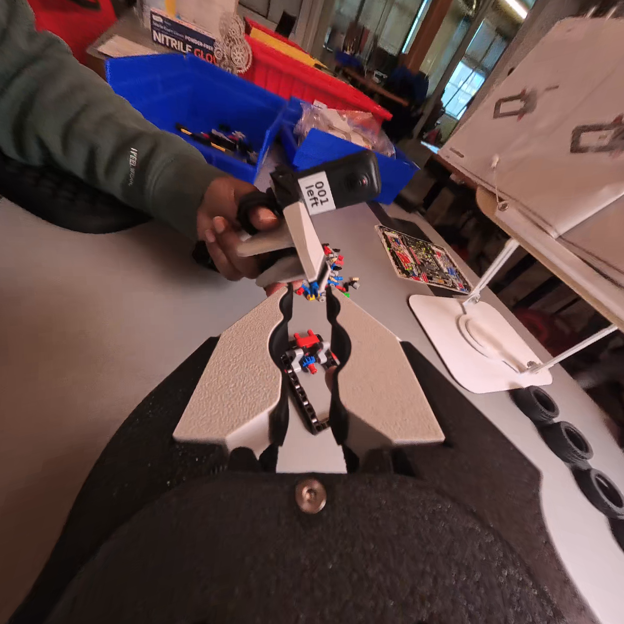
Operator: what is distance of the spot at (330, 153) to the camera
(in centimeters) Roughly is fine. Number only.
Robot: 54
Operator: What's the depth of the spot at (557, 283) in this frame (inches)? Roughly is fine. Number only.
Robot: 62
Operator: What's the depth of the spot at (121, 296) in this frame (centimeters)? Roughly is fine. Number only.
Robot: 24
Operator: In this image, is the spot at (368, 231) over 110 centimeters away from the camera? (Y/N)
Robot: N
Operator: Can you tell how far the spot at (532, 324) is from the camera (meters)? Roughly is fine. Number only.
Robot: 1.61
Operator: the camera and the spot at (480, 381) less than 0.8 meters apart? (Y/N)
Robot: Y
